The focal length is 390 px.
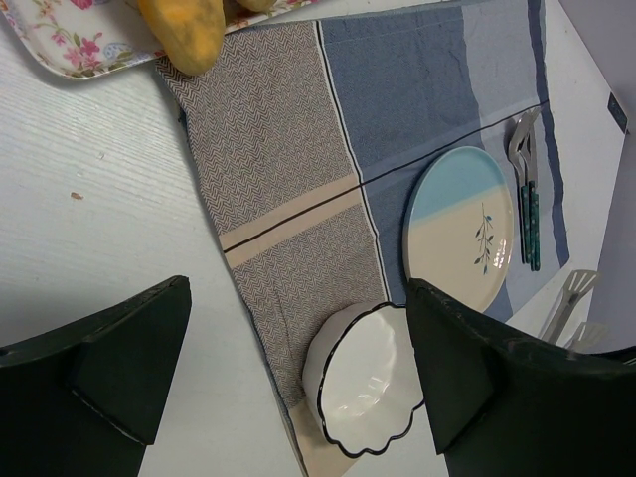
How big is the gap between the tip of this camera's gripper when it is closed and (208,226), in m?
0.16

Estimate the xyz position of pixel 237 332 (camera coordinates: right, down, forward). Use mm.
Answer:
(-58, 72, 310)

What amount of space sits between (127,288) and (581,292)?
2.441 feet

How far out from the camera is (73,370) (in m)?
0.08

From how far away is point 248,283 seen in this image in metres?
0.31

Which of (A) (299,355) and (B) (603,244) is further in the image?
(B) (603,244)

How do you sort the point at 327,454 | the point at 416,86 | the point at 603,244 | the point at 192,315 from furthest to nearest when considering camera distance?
the point at 603,244, the point at 416,86, the point at 327,454, the point at 192,315

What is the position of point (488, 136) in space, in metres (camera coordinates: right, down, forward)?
(0.222, -0.132, 0.484)

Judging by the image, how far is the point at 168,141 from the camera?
0.880ft

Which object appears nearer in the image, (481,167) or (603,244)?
(481,167)

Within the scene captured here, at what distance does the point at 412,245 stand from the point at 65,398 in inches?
14.69

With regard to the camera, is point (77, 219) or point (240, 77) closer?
point (77, 219)

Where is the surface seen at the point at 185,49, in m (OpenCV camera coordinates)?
(-0.074, -0.114, 0.229)

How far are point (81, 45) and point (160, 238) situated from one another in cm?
12.7

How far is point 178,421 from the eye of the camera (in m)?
0.29

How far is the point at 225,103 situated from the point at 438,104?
0.819 ft

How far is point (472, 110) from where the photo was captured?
46.0cm

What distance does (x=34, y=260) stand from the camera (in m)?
0.23

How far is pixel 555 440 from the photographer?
0.06m

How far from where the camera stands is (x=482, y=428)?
0.276 feet

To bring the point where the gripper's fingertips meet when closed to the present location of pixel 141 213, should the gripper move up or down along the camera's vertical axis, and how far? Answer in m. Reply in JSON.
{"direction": "up", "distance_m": 0.036}

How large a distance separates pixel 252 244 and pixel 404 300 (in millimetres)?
195

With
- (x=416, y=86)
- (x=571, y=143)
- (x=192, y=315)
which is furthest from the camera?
(x=571, y=143)

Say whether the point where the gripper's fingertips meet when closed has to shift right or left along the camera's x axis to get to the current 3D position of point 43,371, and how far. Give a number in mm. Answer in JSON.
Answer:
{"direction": "left", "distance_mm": 41}

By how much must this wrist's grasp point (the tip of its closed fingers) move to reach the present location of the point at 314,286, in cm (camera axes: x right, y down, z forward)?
(0.9, 2.2, 19.4)

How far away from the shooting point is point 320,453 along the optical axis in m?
0.37

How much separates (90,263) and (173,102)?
4.76 inches
